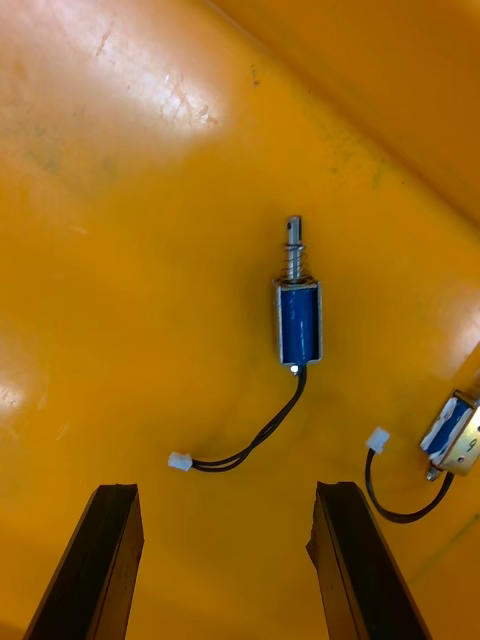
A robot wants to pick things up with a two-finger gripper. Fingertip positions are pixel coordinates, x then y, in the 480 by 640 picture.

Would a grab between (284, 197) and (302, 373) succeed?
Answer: Yes

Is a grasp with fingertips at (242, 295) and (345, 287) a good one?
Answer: Yes

